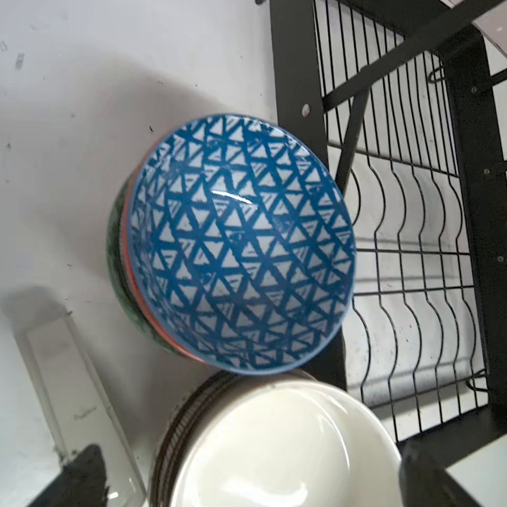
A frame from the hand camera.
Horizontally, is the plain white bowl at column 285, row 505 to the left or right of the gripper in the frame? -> right
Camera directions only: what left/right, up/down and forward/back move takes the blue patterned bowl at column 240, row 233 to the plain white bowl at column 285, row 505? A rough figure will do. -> 26 mm to the right, 139 mm down and 24 mm back
